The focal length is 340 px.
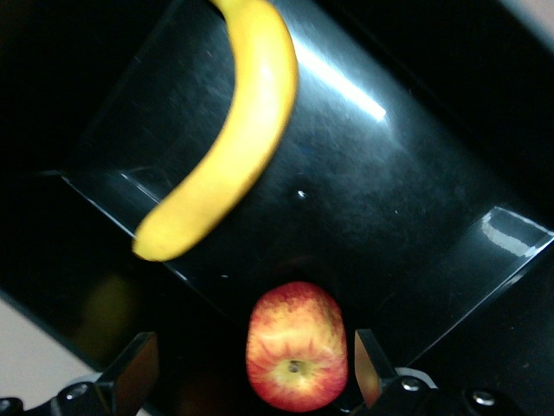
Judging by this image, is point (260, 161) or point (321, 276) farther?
point (321, 276)

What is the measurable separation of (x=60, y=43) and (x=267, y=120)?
121mm

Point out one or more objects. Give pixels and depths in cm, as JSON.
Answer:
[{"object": "box floor", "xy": [390, 198], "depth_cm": 23.5}, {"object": "banana", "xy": [230, 146], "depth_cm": 19.8}, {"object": "apple", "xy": [296, 357], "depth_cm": 19.7}]

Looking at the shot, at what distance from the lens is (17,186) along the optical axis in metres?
0.219

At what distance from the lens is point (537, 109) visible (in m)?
0.151

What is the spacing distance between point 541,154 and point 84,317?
10.38 inches

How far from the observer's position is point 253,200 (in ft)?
0.801

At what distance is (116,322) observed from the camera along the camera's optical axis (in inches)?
7.69

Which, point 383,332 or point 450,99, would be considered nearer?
point 450,99

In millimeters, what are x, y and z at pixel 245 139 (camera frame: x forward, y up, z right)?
(196, 42, -20)

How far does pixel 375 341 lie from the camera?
13.6cm

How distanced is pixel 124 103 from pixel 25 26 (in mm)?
78

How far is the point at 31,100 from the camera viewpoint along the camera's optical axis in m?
0.193

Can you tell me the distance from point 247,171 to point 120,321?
117mm

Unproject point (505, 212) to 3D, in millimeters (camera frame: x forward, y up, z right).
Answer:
(229, -1, 156)

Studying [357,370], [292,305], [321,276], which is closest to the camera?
[357,370]

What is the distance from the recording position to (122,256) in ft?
0.783

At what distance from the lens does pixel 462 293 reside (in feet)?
0.802
